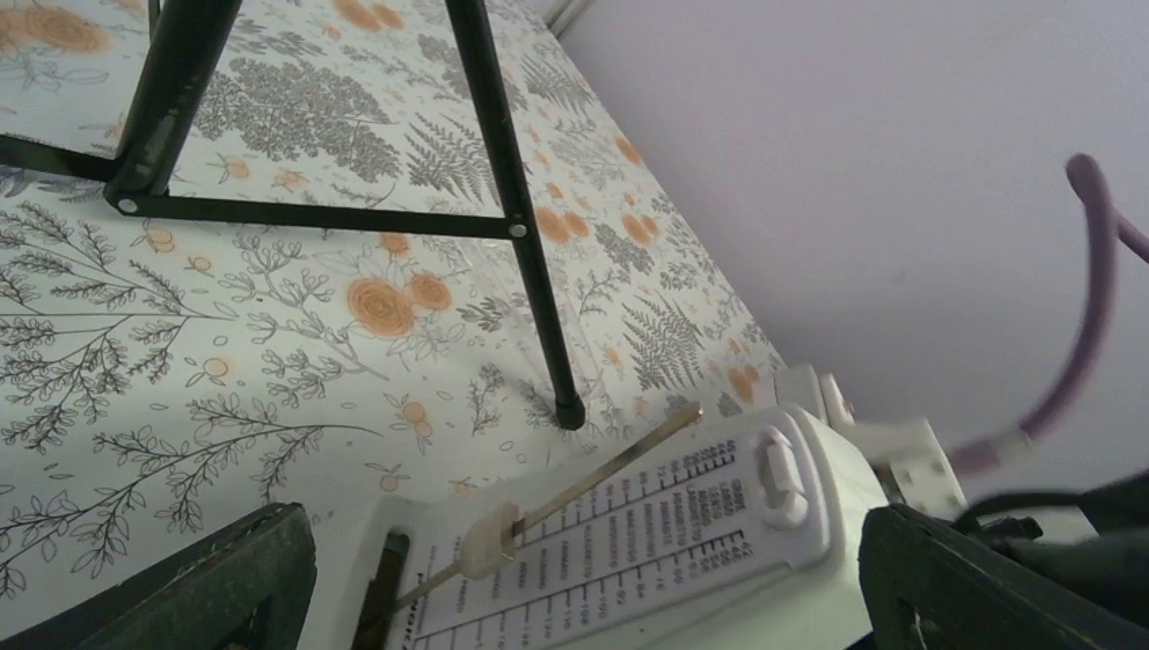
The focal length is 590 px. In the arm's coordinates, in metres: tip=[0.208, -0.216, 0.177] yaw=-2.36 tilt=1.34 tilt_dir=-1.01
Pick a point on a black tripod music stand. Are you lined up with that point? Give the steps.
Black tripod music stand: at (145, 142)
Spot straight below the gripper: below the image
Error right in the image ~ -0.119 m
Error up in the image ~ 0.157 m
Image right, in the arm's axes = (cos(yaw), sin(yaw)) = (cos(-2.36), sin(-2.36)) = (-0.710, -0.704)
Image up, in the arm's axes = (-sin(yaw), cos(yaw)) = (0.704, -0.710)
Move = error right * image right + error up * image up = -0.119 * (-0.710, -0.704) + 0.157 * (0.704, -0.710) = (0.195, -0.028) m
Target = tip + move = (0.208, -0.216) + (0.195, -0.028) = (0.403, -0.244) m
Distance to move = sqrt(0.195**2 + (-0.028)**2) = 0.197 m
Lined up (within 0.02 m)? 0.197 >= 0.02, so no
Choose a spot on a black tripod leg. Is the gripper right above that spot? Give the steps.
Black tripod leg: at (480, 50)
Spot straight below the gripper: below the image
Error right in the image ~ -0.041 m
Error up in the image ~ 0.166 m
Image right, in the arm's axes = (cos(yaw), sin(yaw)) = (cos(-2.36), sin(-2.36)) = (-0.710, -0.704)
Image up, in the arm's axes = (-sin(yaw), cos(yaw)) = (0.704, -0.710)
Move = error right * image right + error up * image up = -0.041 * (-0.710, -0.704) + 0.166 * (0.704, -0.710) = (0.146, -0.089) m
Target = tip + move = (0.208, -0.216) + (0.146, -0.089) = (0.354, -0.305) m
Distance to move = sqrt(0.146**2 + (-0.089)**2) = 0.171 m
Lined up (within 0.02 m)? 0.171 >= 0.02, so no
